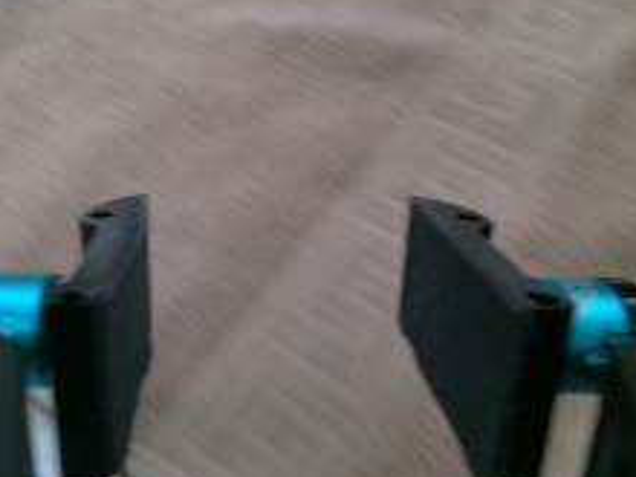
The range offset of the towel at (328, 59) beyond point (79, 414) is 171 millimetres.
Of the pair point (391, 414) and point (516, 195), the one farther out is point (516, 195).
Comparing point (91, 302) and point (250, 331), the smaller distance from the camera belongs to point (91, 302).
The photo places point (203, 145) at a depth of 224 millimetres.
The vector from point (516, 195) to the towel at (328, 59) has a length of 88 millimetres.
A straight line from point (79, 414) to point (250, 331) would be 110 millimetres long.
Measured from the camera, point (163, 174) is 217 millimetres away.
